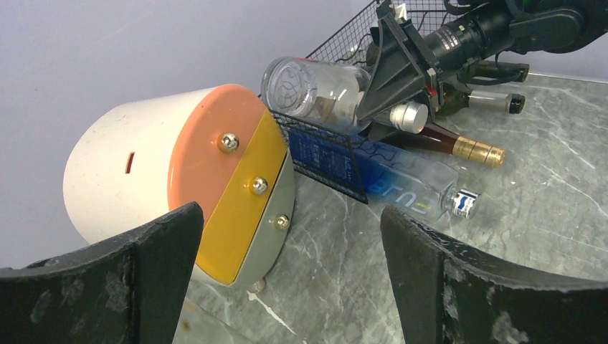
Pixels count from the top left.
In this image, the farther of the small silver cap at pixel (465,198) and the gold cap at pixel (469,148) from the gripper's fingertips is the gold cap.
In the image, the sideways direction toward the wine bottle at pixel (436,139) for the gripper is right.
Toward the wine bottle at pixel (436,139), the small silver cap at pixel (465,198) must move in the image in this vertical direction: up.
